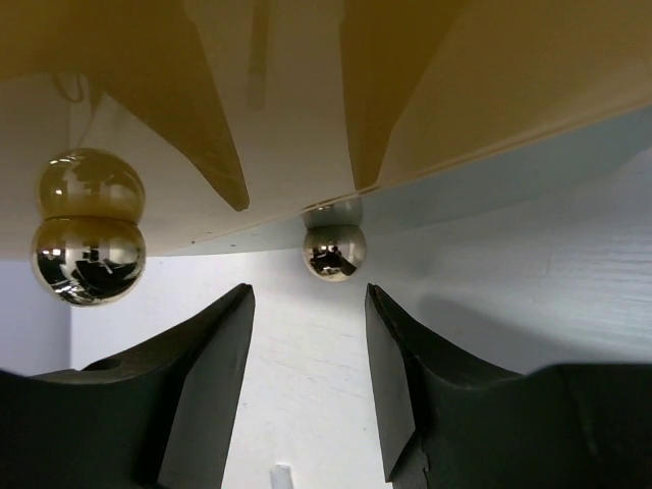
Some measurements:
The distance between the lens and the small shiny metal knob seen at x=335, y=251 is 5.7 in.
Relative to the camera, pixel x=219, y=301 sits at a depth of 5.0 in.
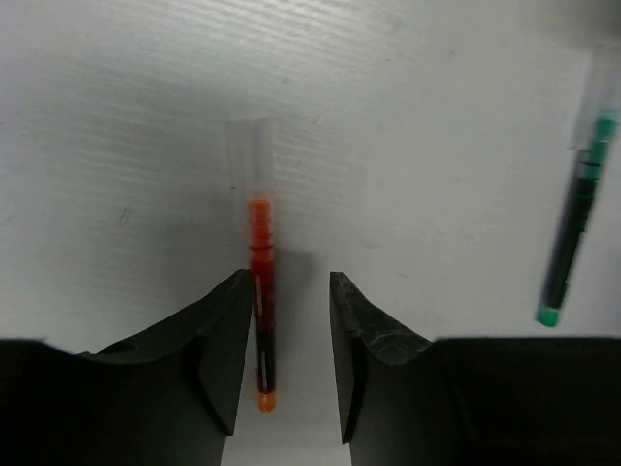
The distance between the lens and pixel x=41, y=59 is 4.7 in.
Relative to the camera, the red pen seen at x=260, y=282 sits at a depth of 6.3 in.
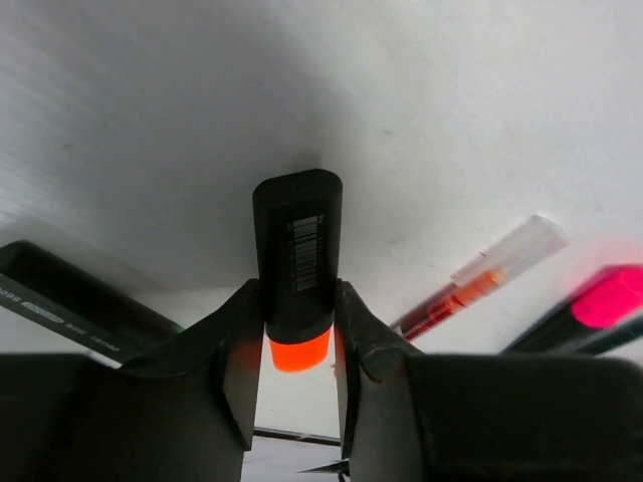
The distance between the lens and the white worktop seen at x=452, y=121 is 4.2 in.
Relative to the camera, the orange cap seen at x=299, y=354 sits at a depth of 5.8 in.
